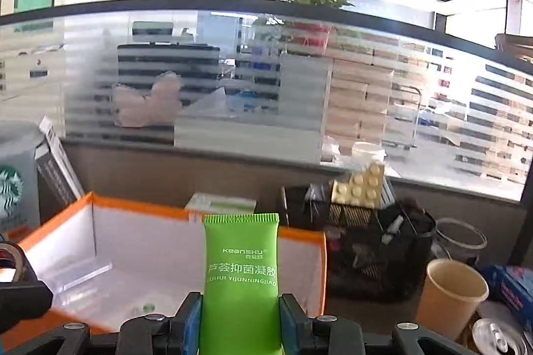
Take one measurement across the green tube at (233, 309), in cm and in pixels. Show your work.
True span ≈ 2.6 cm
Edge pixels: (202, 309), (278, 309)
Span in pixels = 278 - 202 = 76 px
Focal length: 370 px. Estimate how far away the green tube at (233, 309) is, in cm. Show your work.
Depth = focal length * true span / span in pixels = 370 * 2.6 / 76 = 12.7 cm
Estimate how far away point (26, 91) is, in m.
0.527
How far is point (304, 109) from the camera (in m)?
0.482
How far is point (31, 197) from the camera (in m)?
0.457
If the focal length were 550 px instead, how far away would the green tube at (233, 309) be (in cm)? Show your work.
Depth = focal length * true span / span in pixels = 550 * 2.6 / 76 = 18.8 cm
